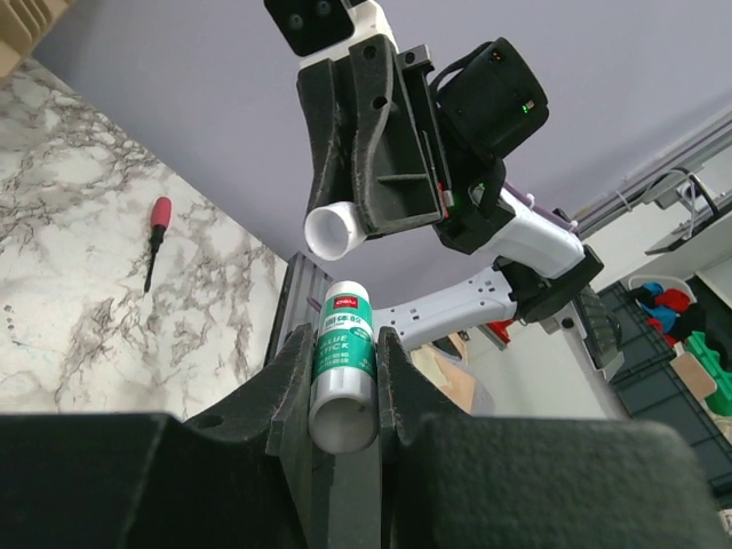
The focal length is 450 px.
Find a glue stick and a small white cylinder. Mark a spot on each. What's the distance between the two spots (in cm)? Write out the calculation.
Glue stick: at (344, 399), depth: about 8.6 cm
Small white cylinder: at (334, 231), depth: about 17.1 cm
Difference in the image plane: about 4.2 cm
Depth difference = 17.1 - 8.6 = 8.5 cm
Distance = sqrt(difference in the image plane^2 + depth difference^2) = sqrt(4.2^2 + 8.5^2) = 9.5 cm
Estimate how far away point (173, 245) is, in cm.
62.3
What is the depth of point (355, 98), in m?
0.244
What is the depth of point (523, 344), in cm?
280.9
